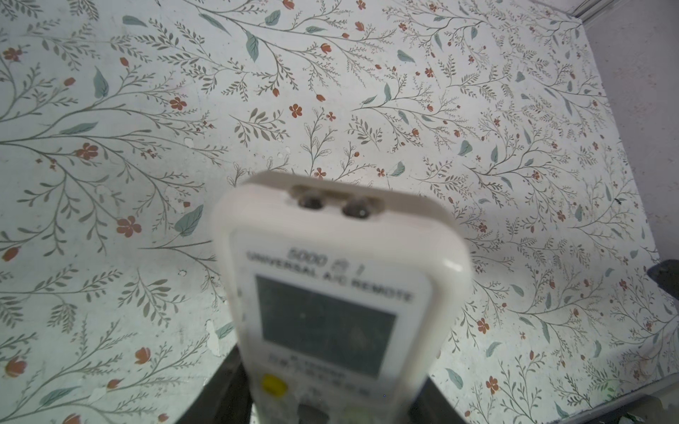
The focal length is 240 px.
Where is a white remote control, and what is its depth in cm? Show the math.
Position in the image: (332, 293)
Edge pixels: (227, 297), (465, 297)
Span in the image = 465 - 227 = 238 px
Actual span ~ 4.8 cm
Depth = focal length * actual span / span in the image = 240 * 4.8 / 238 = 4.8 cm
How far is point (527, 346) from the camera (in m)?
0.320
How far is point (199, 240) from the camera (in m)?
0.231
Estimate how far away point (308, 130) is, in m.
0.291
